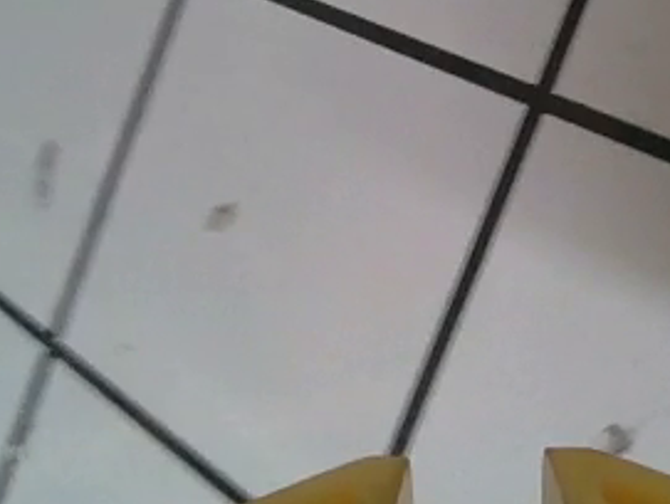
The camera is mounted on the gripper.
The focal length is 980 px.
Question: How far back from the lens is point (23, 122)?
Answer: From the lens, point (23, 122) is about 26.6 centimetres away.

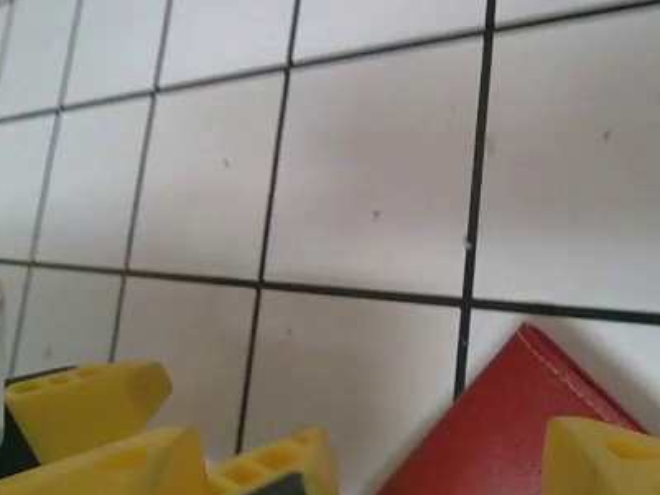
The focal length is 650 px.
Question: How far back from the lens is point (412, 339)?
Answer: From the lens, point (412, 339) is about 23.5 centimetres away.

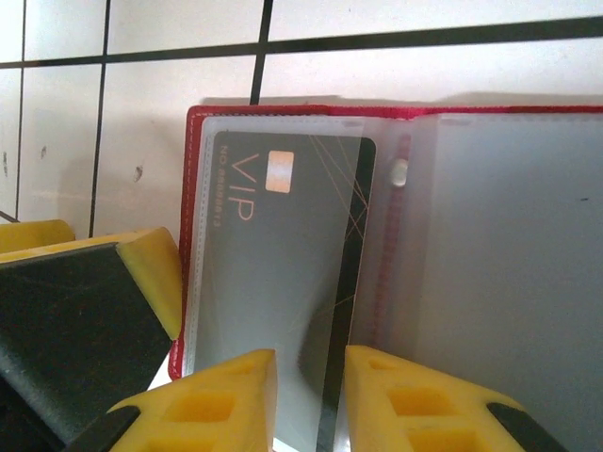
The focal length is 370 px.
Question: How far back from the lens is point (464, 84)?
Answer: From the lens, point (464, 84) is about 8.4 centimetres away.

